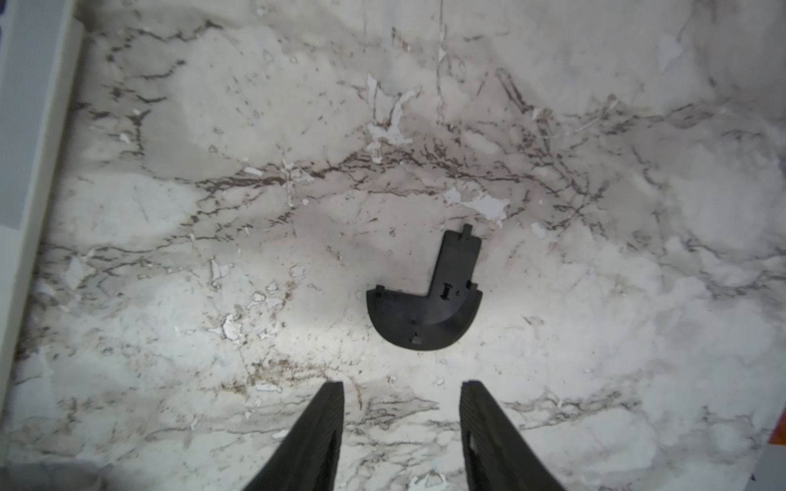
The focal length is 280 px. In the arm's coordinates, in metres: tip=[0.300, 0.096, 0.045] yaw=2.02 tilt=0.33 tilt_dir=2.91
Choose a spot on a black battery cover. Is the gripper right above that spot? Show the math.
Black battery cover: pixel (424, 309)
Where the gripper would land: (379, 339)
Offset right in the picture ≈ 0.021 m
Offset up in the picture ≈ 0.014 m
Picture right, in the arm's axes = (cos(yaw), sin(yaw)) = (cos(2.02), sin(2.02)) = (-0.434, 0.901)
Picture up, in the arm's axes = (-sin(yaw), cos(yaw)) = (-0.901, -0.434)
Move = offset right · picture right + offset up · picture up = 0.021 · (-0.434, 0.901) + 0.014 · (-0.901, -0.434) = (-0.022, 0.013) m
New position = tip + move = (0.300, 0.096) + (-0.022, 0.013) = (0.278, 0.109) m
Length of the move = √((-0.022)² + 0.013²) = 0.026 m
Lined up (within 0.02 m)? 0.026 ≥ 0.02, so no
